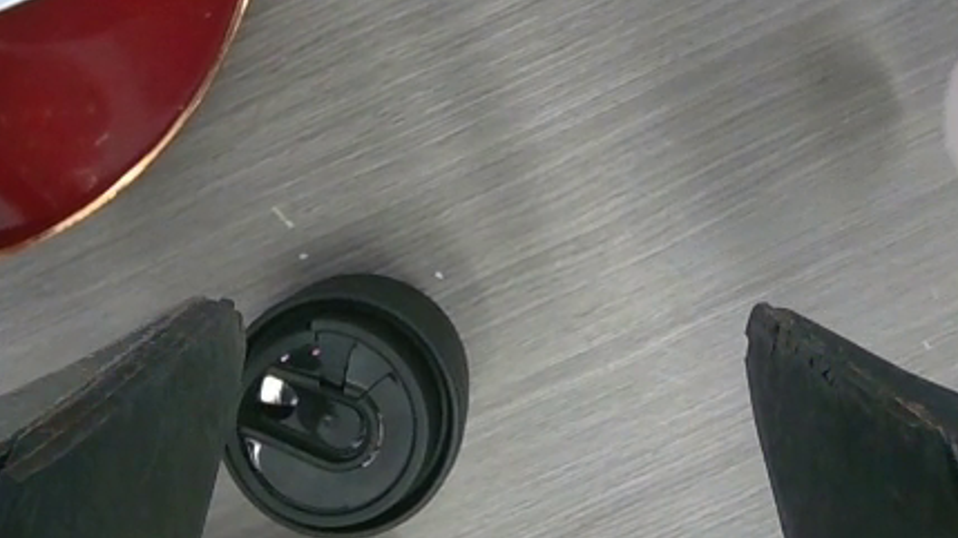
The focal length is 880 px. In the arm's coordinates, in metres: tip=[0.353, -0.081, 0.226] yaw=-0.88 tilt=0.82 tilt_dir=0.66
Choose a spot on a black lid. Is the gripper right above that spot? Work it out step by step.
Black lid: at (342, 405)
Spot straight below the gripper: (481, 223)
Offset right in the image ≈ -0.048 m
Offset up in the image ≈ -0.056 m
Image right, in the arm's axes = (cos(yaw), sin(yaw)) = (cos(-0.88), sin(-0.88)) = (0.637, -0.771)
Image up, in the arm's axes = (-sin(yaw), cos(yaw)) = (0.771, 0.637)
Move = offset right · image right + offset up · image up = -0.048 · (0.637, -0.771) + (-0.056) · (0.771, 0.637) = (-0.074, 0.001) m
Goal = tip + move = (0.353, -0.081) + (-0.074, 0.001) = (0.279, -0.080) m
Length of the move = √((-0.074)² + 0.001²) = 0.074 m
Lined up (within 0.02 m)? 0.074 ≥ 0.02, so no
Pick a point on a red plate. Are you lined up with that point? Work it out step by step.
Red plate: at (130, 47)
Spot straight below the gripper: (481, 223)
Offset right in the image ≈ -0.137 m
Offset up in the image ≈ 0.070 m
Image right, in the arm's axes = (cos(yaw), sin(yaw)) = (cos(-0.88), sin(-0.88)) = (0.637, -0.771)
Image up, in the arm's axes = (-sin(yaw), cos(yaw)) = (0.771, 0.637)
Move = offset right · image right + offset up · image up = -0.137 · (0.637, -0.771) + 0.070 · (0.771, 0.637) = (-0.033, 0.150) m
Goal = tip + move = (0.353, -0.081) + (-0.033, 0.150) = (0.320, 0.069) m
Length of the move = √((-0.033)² + 0.150²) = 0.154 m
Lined up (within 0.02 m)? 0.154 ≥ 0.02, so no
